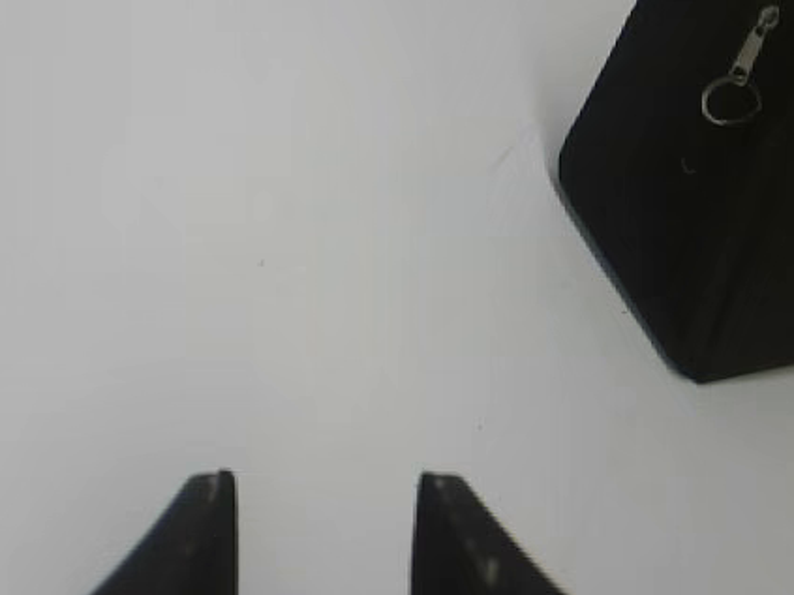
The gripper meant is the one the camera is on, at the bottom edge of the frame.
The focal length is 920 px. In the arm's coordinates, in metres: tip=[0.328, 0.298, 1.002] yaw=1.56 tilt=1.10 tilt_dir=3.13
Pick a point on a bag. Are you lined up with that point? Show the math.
Bag: pixel (732, 166)
Going straight down, the gripper lands: below the picture
Gap right in the picture ≈ 0.169 m
Gap up in the picture ≈ 0.240 m
Picture right, in the arm's axes = (cos(yaw), sin(yaw)) = (cos(1.56), sin(1.56)) = (0.011, 1.000)
Picture up, in the arm's axes = (-sin(yaw), cos(yaw)) = (-1.000, 0.011)
Move = gap right * picture right + gap up * picture up = 0.169 * (0.011, 1.000) + 0.240 * (-1.000, 0.011) = (-0.238, 0.172) m
Target = tip + move = (0.328, 0.298) + (-0.238, 0.172) = (0.090, 0.470) m
Length of the move = sqrt((-0.238)^2 + 0.172^2) = 0.294 m
Lined up (within 0.02 m)? 0.294 >= 0.02, so no
